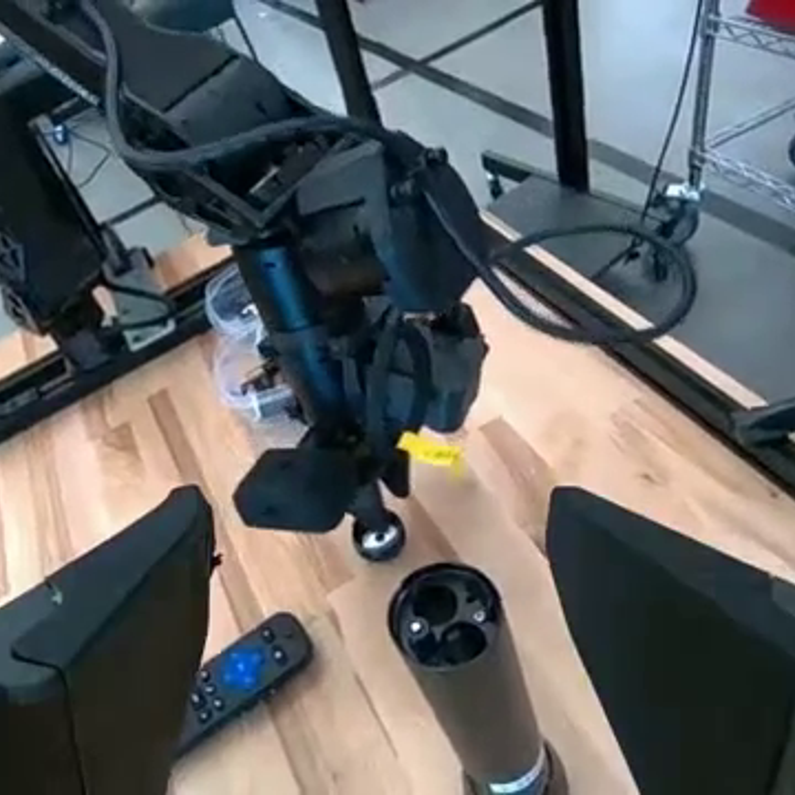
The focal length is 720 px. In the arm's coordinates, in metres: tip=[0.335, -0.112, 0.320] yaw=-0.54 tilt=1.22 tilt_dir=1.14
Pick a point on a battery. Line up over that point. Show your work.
Battery: at (378, 537)
Where the gripper would land: below the picture
Error right in the picture ≈ -0.062 m
Error up in the picture ≈ 0.220 m
Picture right, in the arm's axes = (cos(yaw), sin(yaw)) = (cos(-0.54), sin(-0.54)) = (0.858, -0.514)
Picture up, in the arm's axes = (-sin(yaw), cos(yaw)) = (0.514, 0.858)
Move = error right × picture right + error up × picture up = -0.062 × (0.858, -0.514) + 0.220 × (0.514, 0.858) = (0.060, 0.221) m
New position = tip + move = (0.335, -0.112) + (0.060, 0.221) = (0.395, 0.109) m
Length of the move = √(0.060² + 0.221²) = 0.229 m
Lined up before the move (within 0.02 m)? 0.229 ≥ 0.02, so no
